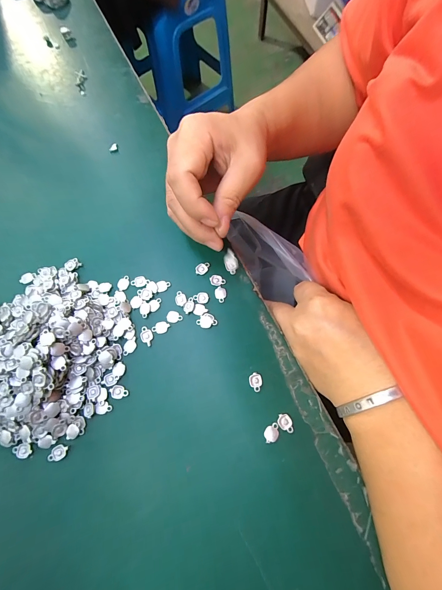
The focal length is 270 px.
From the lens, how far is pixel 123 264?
0.25 metres

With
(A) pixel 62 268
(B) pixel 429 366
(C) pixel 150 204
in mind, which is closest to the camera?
(B) pixel 429 366

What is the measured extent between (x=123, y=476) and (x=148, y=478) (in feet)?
0.06

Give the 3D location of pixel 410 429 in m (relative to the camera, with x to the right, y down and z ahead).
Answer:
(0.110, 0.079, 0.155)

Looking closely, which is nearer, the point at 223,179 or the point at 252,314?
the point at 223,179

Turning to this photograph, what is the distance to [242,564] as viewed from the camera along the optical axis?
17.6 cm

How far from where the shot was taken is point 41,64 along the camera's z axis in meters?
0.33

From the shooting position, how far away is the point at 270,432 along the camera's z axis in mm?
198

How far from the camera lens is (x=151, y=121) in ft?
0.99

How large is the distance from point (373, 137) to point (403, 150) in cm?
2.0

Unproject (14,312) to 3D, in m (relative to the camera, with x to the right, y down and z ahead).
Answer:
(-0.166, 0.014, 0.215)

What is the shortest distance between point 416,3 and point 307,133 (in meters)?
0.11

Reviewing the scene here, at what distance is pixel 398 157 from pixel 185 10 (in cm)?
103.9

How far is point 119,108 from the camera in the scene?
309 mm

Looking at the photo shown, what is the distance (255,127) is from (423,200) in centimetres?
12.7

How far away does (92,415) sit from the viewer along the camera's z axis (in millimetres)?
203

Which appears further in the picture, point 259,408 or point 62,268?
point 62,268

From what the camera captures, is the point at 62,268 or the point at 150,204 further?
the point at 150,204

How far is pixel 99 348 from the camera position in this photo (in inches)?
8.47

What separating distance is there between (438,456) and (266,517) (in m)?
0.12

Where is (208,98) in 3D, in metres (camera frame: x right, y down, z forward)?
(-0.051, -0.825, 1.119)

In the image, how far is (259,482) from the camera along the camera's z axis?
0.19 meters

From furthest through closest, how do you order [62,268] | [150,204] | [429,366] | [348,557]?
[150,204] > [62,268] > [348,557] > [429,366]
